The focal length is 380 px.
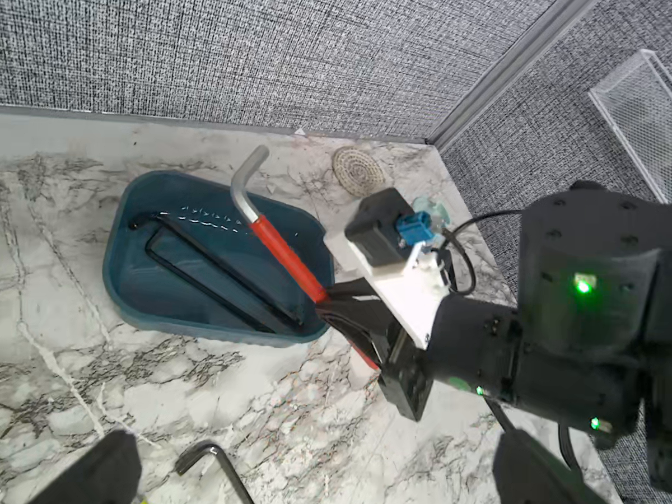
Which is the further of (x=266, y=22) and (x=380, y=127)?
(x=380, y=127)

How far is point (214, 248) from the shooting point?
44.9 cm

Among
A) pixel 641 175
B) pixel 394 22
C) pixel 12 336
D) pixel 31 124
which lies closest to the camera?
pixel 12 336

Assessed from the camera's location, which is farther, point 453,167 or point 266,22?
point 453,167

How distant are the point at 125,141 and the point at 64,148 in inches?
2.64

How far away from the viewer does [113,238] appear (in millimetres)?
310

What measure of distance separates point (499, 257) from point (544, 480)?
78.7cm

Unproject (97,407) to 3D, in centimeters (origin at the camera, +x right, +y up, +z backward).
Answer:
(-21.6, -13.1, -33.0)

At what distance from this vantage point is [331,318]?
0.285 metres

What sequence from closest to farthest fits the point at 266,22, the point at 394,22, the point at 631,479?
the point at 266,22 < the point at 394,22 < the point at 631,479

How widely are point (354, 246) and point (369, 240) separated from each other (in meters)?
0.010

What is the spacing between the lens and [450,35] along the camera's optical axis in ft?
2.068

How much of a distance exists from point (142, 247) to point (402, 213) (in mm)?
311

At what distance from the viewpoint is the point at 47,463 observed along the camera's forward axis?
0.297 meters

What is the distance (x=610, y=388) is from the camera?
0.195 meters

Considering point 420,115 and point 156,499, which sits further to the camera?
point 420,115

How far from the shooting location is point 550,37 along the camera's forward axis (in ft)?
2.272

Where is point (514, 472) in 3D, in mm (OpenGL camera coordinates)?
(41, -48, -94)

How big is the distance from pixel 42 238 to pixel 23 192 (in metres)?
0.054

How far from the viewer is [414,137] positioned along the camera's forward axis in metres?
0.844

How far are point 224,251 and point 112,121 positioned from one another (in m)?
0.213

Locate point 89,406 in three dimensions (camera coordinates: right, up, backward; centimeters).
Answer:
(-22.1, -12.9, -32.6)

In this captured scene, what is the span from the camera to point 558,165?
0.710 metres
